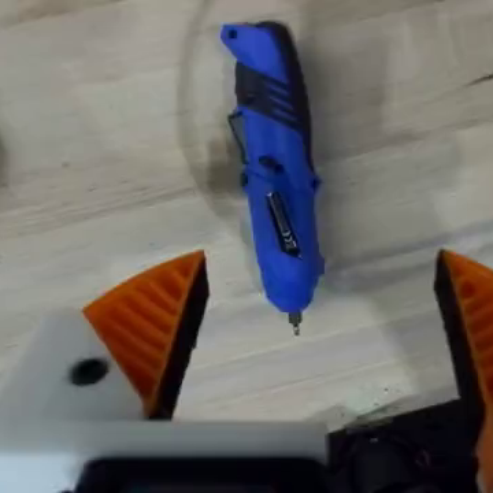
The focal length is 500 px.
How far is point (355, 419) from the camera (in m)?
0.455
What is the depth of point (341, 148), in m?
0.375
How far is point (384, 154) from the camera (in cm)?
37.9
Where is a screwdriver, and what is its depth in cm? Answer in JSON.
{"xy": [273, 165], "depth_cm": 33.3}
